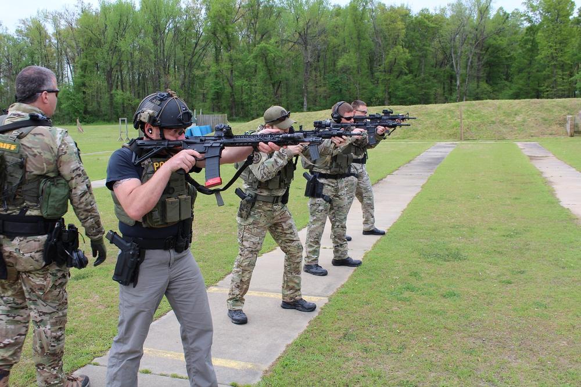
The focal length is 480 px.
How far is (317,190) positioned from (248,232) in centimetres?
158

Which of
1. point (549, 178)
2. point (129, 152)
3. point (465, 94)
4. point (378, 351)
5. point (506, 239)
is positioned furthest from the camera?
point (465, 94)

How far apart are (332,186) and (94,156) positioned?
20.6 metres

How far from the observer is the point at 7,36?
246 feet

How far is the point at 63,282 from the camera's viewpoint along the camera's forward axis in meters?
3.41

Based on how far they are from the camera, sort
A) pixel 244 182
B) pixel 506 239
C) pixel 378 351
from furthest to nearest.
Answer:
pixel 506 239 > pixel 244 182 > pixel 378 351

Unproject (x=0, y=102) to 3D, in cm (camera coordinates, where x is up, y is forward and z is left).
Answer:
(1287, 6719, 4088)

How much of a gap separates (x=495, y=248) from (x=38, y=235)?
6.58m

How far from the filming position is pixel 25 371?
3.95 m

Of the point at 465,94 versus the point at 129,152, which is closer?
the point at 129,152

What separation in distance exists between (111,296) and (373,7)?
75468 millimetres

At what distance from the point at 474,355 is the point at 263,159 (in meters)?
2.65

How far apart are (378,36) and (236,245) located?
235 feet

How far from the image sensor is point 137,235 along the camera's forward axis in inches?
122

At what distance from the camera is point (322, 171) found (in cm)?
677

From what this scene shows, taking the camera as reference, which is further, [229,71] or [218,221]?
[229,71]

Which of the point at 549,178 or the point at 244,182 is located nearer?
the point at 244,182

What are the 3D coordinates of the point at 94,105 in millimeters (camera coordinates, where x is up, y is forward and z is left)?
(14030, 75625, 31059)

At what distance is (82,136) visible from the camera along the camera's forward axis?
151ft

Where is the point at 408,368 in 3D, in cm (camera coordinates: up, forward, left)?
(-146, 395, -98)

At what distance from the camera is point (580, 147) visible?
25.3 meters

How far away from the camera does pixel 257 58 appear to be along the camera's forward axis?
236 ft

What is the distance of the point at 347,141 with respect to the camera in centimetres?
627
